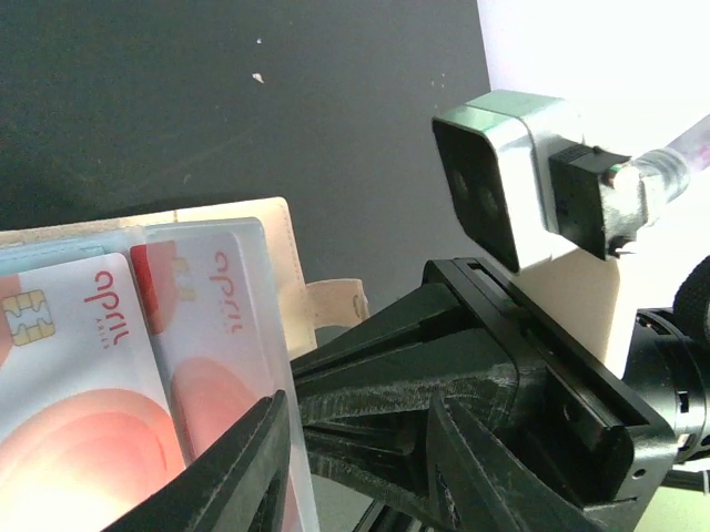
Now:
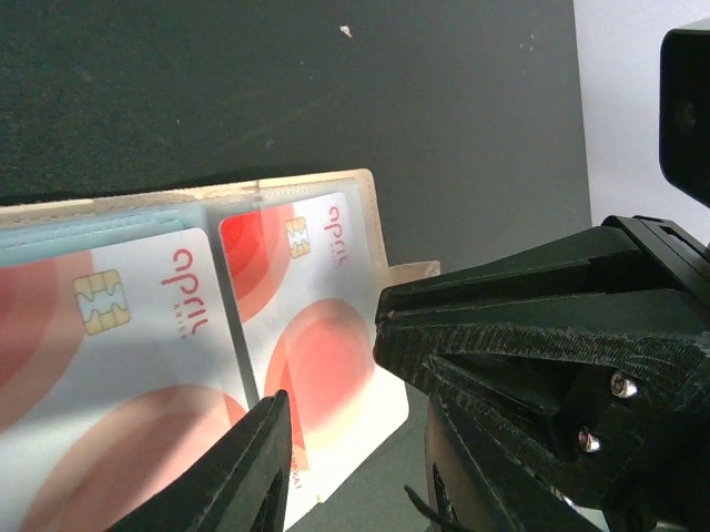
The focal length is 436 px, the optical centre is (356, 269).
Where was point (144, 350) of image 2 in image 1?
[69, 359]
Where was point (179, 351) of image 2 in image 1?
[102, 359]
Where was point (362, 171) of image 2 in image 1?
[275, 199]
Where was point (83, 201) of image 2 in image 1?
[10, 232]
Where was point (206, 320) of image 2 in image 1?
[127, 332]
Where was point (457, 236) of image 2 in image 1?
[375, 254]
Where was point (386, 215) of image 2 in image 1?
[302, 237]
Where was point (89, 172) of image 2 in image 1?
[16, 207]
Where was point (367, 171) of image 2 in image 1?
[281, 198]
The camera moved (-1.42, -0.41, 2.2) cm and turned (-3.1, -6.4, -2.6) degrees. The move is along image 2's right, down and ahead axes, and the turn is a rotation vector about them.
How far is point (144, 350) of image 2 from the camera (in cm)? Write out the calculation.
Match in image 1: (69, 359)
Lens distortion: small
Corrected for the turn = (69, 359) rotated by (3.1, 6.4, 2.6) degrees = (133, 319)
Parallax in y = 319 - 350 = -31 px
Pixels from centre = 319 - 269 = 50 px
Depth = (focal length · move down - pixels from centre · move ahead) / parallax = (436 · (-0.41) - 50 · 2.2) / (-31) = (-178.76 - 110) / (-31) = -288.76 / (-31) = 9.3 cm
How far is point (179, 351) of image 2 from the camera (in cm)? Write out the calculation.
Match in image 1: (102, 359)
Lens distortion: small
Corrected for the turn = (102, 359) rotated by (3.1, 6.4, 2.6) degrees = (162, 321)
Parallax in y = 321 - 351 = -30 px
Pixels from centre = 321 - 269 = 52 px
Depth = (focal length · move down - pixels from centre · move ahead) / parallax = (436 · (-0.41) - 52 · 2.2) / (-30) = (-178.76 - 114.4) / (-30) = -293.16 / (-30) = 9.8 cm
